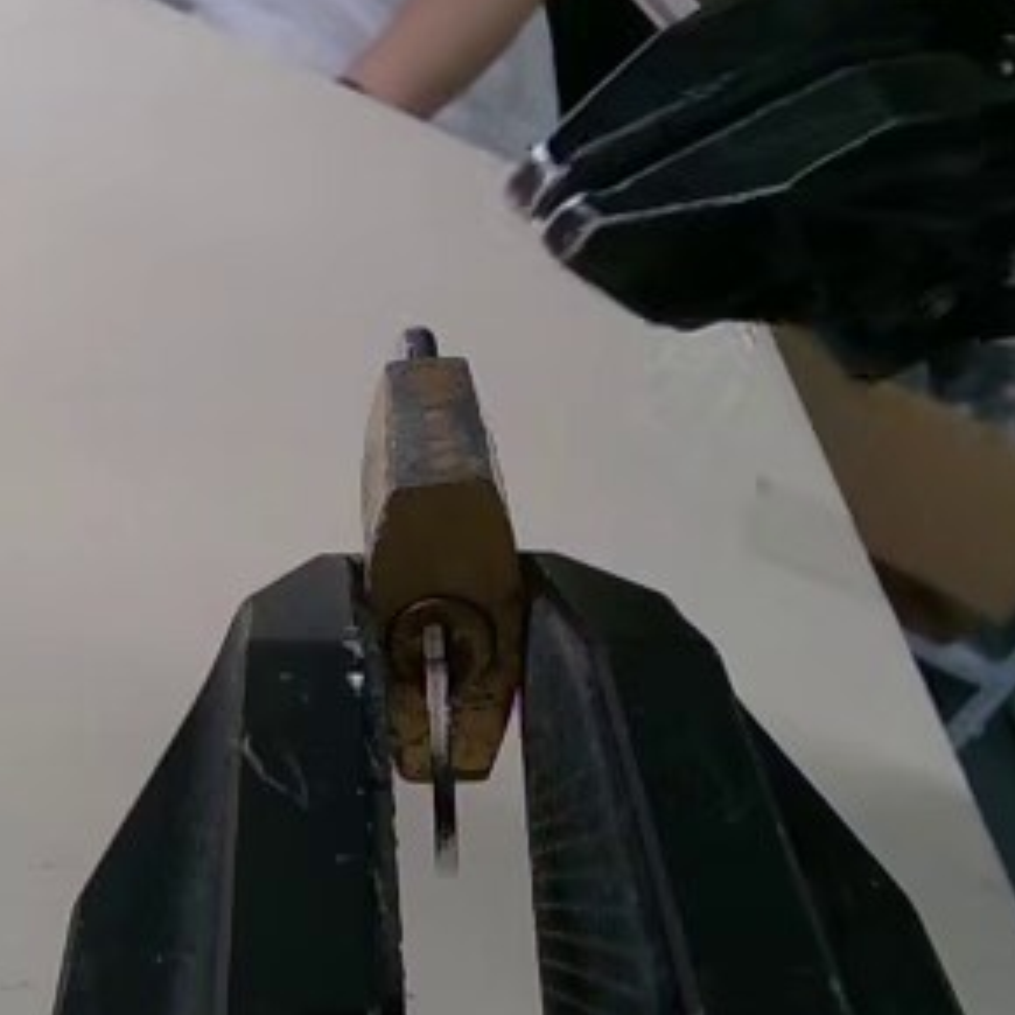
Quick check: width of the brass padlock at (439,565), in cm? 1.1 cm
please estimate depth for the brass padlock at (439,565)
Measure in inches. 3.7 in
